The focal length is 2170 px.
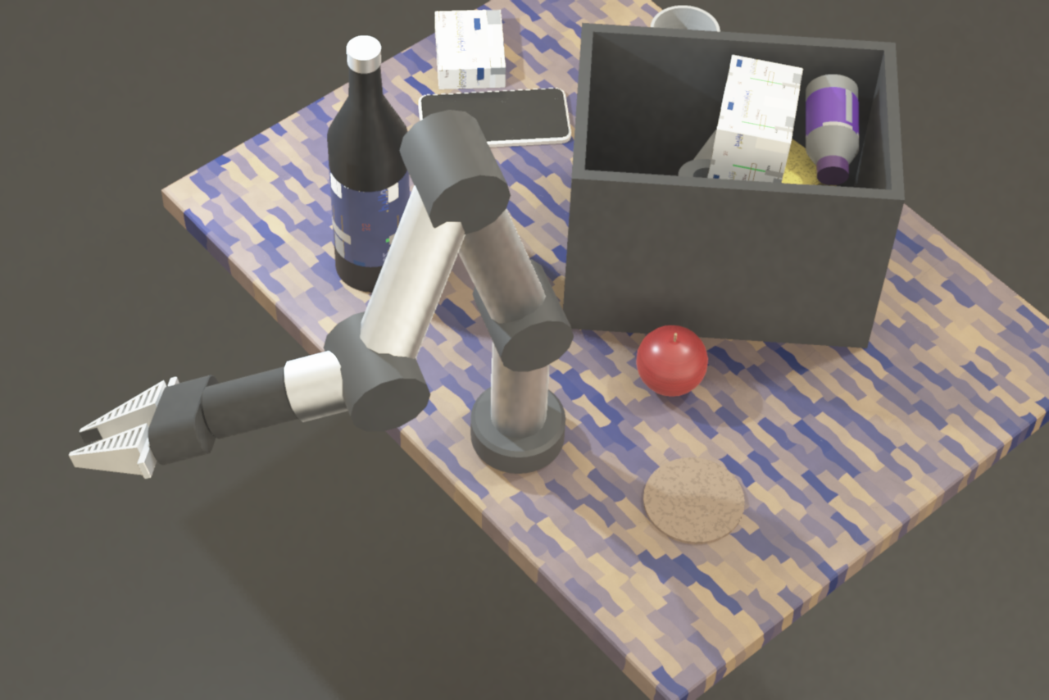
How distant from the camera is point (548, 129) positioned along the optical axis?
7.484 feet

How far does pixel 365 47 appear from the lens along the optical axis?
1.94 metres

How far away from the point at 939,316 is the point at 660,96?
35.3cm

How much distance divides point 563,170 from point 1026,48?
1432mm

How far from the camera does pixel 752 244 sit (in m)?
2.01

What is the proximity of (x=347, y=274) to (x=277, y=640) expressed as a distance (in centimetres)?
77.0

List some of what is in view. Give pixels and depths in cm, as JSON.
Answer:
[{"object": "coaster", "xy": [693, 501], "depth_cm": 200.8}, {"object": "bottle", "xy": [832, 126], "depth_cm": 203.7}]

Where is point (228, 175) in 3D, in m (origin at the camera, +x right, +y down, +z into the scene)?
(-0.306, -0.180, 2.241)

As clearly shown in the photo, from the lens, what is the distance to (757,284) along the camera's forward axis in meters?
2.06

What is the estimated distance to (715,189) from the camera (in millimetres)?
1957

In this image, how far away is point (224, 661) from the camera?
8.979 feet

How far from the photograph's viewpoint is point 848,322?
82.56 inches

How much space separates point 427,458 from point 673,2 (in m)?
1.62

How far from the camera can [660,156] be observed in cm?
220.5

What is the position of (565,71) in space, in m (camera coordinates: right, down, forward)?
(0.045, -0.300, 2.345)

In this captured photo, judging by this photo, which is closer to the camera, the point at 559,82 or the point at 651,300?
the point at 651,300

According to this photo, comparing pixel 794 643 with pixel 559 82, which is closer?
pixel 559 82

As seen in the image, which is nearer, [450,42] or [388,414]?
[388,414]
